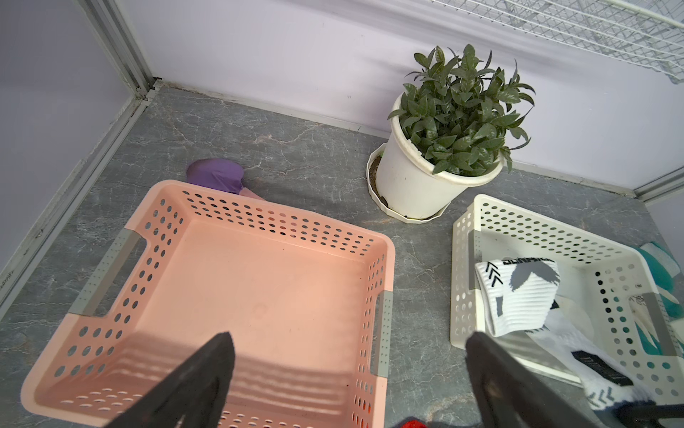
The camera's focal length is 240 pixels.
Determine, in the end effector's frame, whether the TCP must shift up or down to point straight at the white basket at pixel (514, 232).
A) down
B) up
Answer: A
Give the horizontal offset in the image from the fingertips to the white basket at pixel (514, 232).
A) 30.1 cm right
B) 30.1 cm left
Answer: A
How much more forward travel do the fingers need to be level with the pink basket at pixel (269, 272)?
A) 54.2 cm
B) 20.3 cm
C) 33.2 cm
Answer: B
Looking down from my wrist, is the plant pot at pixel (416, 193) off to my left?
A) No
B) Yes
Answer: A
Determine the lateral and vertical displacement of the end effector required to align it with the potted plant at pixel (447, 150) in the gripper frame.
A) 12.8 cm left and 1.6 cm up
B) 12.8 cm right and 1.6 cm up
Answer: B
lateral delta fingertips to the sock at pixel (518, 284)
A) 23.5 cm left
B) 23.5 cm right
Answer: B
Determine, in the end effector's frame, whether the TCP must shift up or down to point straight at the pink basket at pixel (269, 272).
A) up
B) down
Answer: B
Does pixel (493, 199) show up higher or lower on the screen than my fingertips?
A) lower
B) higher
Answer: B
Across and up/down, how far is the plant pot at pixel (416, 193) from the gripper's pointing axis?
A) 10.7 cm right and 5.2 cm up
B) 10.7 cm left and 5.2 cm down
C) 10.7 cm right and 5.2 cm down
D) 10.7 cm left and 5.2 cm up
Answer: C
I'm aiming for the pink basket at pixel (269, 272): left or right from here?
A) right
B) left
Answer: B
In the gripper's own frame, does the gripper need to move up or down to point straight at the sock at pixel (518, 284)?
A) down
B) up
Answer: A
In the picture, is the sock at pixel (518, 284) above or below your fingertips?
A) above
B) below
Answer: A
